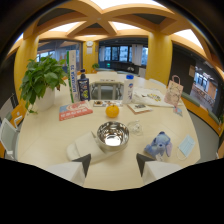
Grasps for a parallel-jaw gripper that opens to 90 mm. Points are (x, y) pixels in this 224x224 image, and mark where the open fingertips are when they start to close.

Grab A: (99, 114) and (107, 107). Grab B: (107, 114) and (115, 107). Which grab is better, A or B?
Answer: B

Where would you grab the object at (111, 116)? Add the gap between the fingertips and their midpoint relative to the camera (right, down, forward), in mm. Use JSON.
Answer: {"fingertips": [[104, 112], [120, 110]], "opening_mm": 84, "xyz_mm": [4, -5, 466]}

